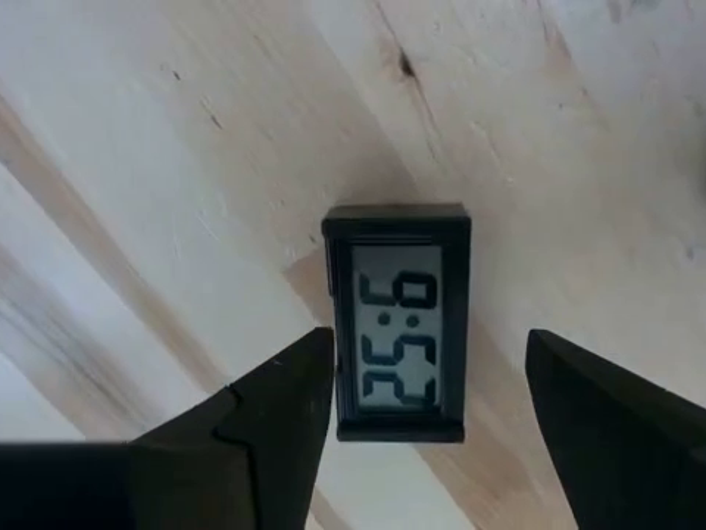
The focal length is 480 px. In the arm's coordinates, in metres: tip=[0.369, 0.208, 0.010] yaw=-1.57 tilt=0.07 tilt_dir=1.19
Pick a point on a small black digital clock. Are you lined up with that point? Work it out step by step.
Small black digital clock: pixel (399, 324)
Going straight down, the gripper lands at: (432, 335)
Gap right in the image: about -0.008 m
Gap up in the image: about 0.003 m
Image right, in the arm's axes = (cos(yaw), sin(yaw)) = (cos(-1.57), sin(-1.57)) = (0.001, -1.000)
Image up, in the arm's axes = (-sin(yaw), cos(yaw)) = (1.000, 0.001)
Move = gap right * image right + gap up * image up = -0.008 * (0.001, -1.000) + 0.003 * (1.000, 0.001) = (0.003, 0.008) m
New position = tip + move = (0.369, 0.208) + (0.003, 0.008) = (0.372, 0.216) m
Distance to move = sqrt(0.003^2 + 0.008^2) = 0.009 m
Lined up (within 0.02 m)? 0.009 < 0.02, so yes
